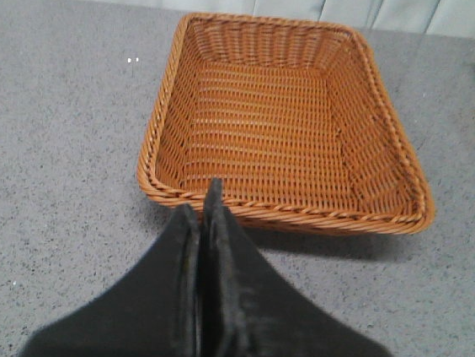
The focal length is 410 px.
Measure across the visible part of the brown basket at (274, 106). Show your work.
Real span ≈ 24.2 cm
Edge pixels: (152, 112), (404, 135)
Span in pixels = √((404 − 152)² + (135 − 112)²) = 253 px
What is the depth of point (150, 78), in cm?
55.6
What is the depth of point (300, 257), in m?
0.365
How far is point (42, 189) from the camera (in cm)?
40.2
